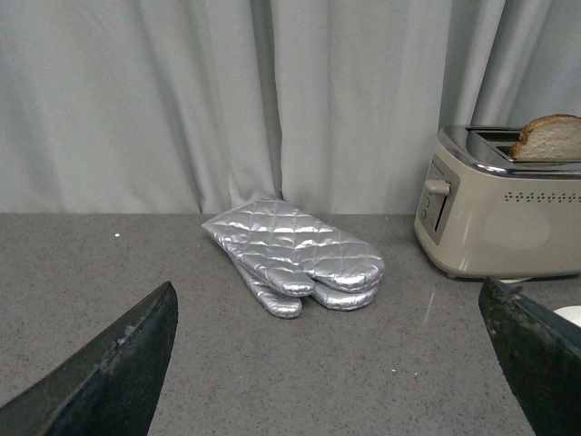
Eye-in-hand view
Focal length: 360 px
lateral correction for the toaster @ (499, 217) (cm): right 26.0
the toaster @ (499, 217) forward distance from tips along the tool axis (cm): 32.6
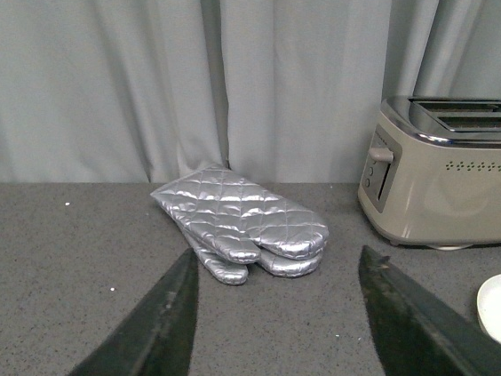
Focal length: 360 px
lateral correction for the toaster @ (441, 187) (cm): right 25.8
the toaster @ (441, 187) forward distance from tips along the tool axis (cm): 32.8
